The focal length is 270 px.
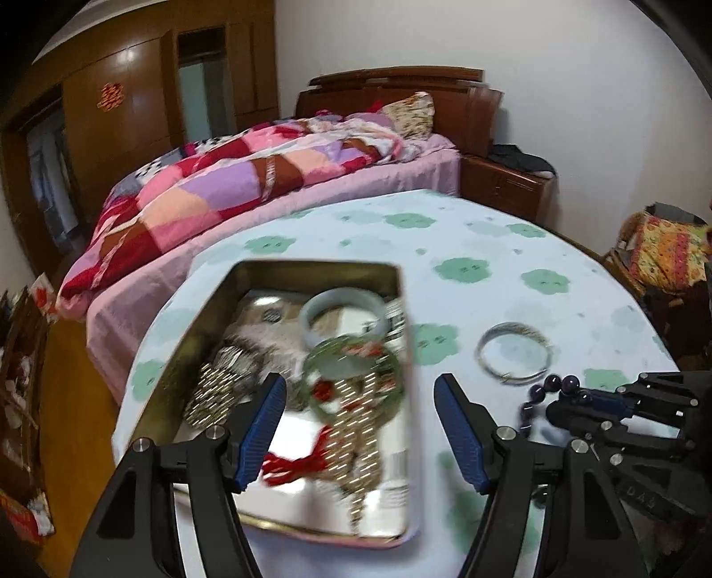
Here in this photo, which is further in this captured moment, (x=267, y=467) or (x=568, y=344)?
(x=568, y=344)

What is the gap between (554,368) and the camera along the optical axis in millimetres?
187

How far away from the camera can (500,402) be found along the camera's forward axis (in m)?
0.172

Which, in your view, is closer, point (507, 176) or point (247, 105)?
point (507, 176)

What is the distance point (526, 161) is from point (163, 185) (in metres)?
1.815

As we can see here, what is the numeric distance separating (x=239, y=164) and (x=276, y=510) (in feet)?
3.253

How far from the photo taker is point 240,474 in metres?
0.062

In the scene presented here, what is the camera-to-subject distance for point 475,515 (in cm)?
11.5

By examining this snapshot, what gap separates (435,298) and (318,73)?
3082mm

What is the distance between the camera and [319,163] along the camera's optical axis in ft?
3.167

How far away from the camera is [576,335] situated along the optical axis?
0.682 ft

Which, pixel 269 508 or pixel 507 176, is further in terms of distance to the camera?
pixel 507 176

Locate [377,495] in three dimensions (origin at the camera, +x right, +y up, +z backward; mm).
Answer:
(10, -106, -127)

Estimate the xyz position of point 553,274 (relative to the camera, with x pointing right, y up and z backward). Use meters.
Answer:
(0.240, 0.040, -0.275)

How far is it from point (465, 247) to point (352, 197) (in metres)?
0.776

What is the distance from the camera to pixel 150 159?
1964 millimetres

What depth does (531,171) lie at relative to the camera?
3.863 ft
